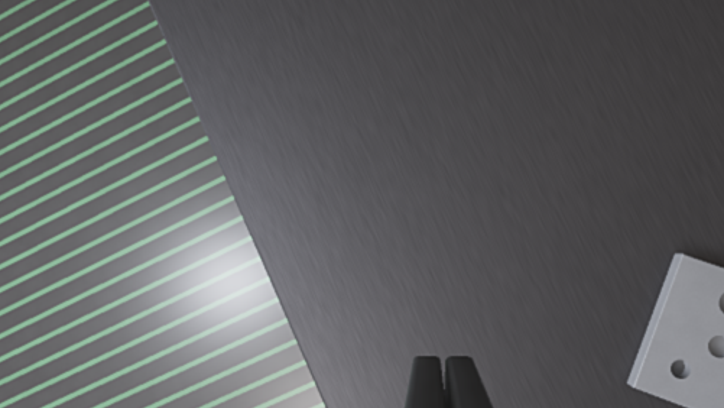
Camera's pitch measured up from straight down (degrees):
12
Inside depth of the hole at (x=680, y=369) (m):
0.008
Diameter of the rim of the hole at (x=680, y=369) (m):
0.011
